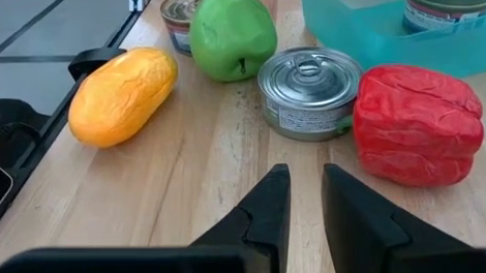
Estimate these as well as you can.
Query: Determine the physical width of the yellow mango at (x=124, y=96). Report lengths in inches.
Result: Something like 2.2 in.
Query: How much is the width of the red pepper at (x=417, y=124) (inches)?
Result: Somewhere near 2.8 in.
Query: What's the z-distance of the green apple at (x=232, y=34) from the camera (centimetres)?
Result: It's roughly 27.5 cm from the lens.
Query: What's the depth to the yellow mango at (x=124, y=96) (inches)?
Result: That's 9.9 in.
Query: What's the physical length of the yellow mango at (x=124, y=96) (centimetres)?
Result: I'd put the yellow mango at (x=124, y=96) at 10.0 cm.
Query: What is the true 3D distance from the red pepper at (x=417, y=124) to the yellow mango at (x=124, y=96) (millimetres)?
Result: That's roughly 204 mm.
